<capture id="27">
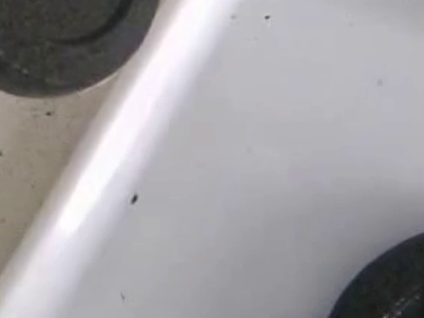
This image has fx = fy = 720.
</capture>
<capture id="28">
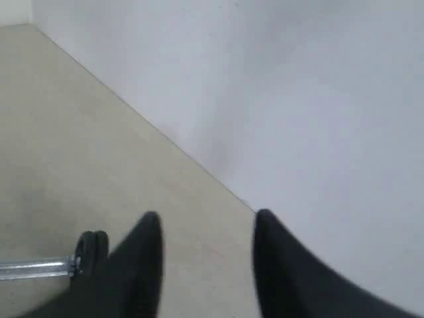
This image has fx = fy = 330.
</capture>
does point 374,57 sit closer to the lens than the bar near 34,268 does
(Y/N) Y.
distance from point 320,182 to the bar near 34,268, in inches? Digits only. 18.5
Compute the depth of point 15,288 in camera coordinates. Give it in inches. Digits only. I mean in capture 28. 18.0
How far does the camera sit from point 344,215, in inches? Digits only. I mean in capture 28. 21.9
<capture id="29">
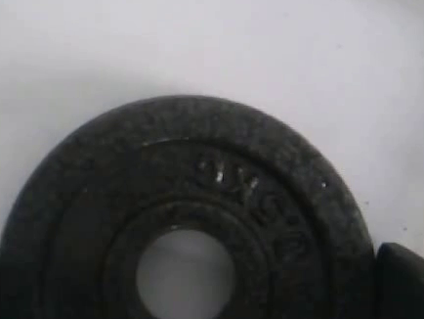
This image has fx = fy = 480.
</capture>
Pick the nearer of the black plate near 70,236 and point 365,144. black plate near 70,236
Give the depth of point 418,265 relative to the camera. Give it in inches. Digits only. 4.2
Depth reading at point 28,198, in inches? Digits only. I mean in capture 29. 4.0
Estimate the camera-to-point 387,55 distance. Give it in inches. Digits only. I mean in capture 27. 8.9
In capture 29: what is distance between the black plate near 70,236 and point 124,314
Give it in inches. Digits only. 0.8
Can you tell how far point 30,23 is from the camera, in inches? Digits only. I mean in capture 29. 4.6
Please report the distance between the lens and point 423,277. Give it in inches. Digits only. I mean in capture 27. 7.7
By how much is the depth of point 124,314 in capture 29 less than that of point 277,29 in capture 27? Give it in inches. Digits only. 5.1
